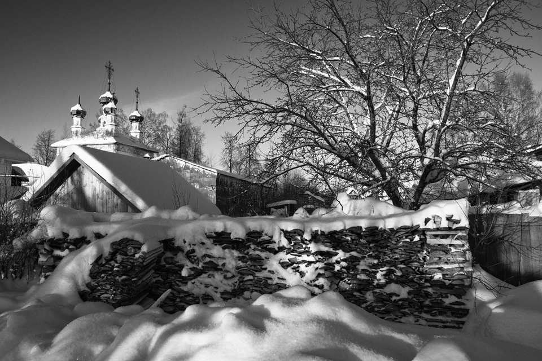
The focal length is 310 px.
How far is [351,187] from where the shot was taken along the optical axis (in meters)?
6.40

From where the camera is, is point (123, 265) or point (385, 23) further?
point (385, 23)

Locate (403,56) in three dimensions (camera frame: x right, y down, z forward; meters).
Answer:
(2.60, -2.43, 6.08)

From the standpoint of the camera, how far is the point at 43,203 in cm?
856

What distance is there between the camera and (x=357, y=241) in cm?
496

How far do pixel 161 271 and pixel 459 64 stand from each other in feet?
22.0

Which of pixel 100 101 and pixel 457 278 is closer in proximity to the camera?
pixel 457 278

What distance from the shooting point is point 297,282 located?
5074 millimetres

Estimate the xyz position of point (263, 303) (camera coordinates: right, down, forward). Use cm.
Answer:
(-7, 124, 313)

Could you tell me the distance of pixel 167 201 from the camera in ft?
32.8

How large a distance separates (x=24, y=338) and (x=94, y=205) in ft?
21.7

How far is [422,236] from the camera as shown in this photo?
187 inches

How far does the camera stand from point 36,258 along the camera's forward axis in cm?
665

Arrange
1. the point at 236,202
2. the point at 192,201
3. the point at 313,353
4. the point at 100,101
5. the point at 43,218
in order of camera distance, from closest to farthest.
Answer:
1. the point at 313,353
2. the point at 43,218
3. the point at 192,201
4. the point at 236,202
5. the point at 100,101

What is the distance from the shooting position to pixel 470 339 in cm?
239

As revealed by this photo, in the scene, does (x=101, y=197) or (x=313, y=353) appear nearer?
(x=313, y=353)

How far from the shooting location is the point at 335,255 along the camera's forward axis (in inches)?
197

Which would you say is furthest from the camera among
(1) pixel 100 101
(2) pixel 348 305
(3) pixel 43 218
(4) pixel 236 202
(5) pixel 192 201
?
(1) pixel 100 101

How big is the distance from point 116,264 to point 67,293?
793 mm

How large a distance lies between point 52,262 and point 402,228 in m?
6.06

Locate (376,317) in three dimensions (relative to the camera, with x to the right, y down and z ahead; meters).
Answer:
(1.06, 1.37, 3.10)

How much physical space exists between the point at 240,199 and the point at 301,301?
639cm

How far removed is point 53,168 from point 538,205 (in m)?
11.3
